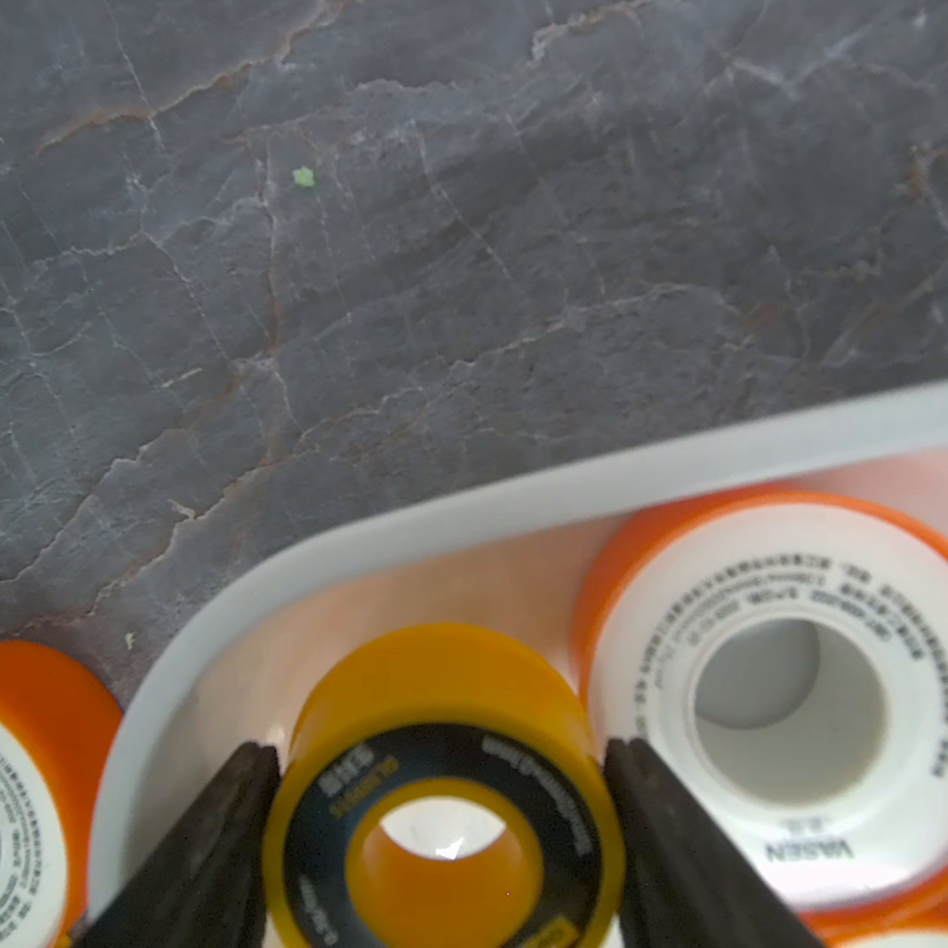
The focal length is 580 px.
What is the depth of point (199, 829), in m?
0.072
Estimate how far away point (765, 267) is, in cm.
11.9
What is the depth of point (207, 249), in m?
0.138
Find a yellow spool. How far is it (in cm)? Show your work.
Position in the image: (441, 714)
Opposite edges: (281, 786), (605, 786)
Apparent size = 605 - 281 = 324 px
True size ≈ 4.6 cm
Distance = focal length · true size / apparent size = 580 · 4.6 / 324 = 8.2 cm
